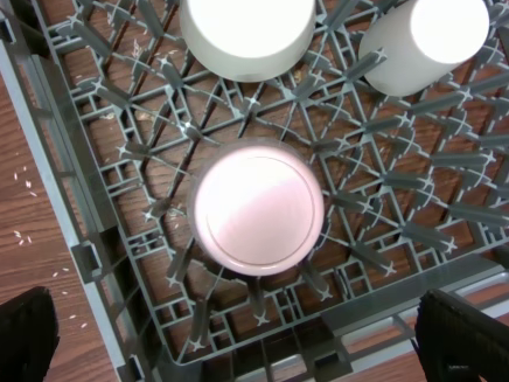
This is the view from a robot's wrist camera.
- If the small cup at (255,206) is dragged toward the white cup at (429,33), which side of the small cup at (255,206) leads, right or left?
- Right
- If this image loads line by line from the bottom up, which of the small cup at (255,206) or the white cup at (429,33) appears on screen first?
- The small cup
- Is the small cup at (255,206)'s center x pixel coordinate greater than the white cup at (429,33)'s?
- No
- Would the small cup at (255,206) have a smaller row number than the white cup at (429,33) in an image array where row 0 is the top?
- No
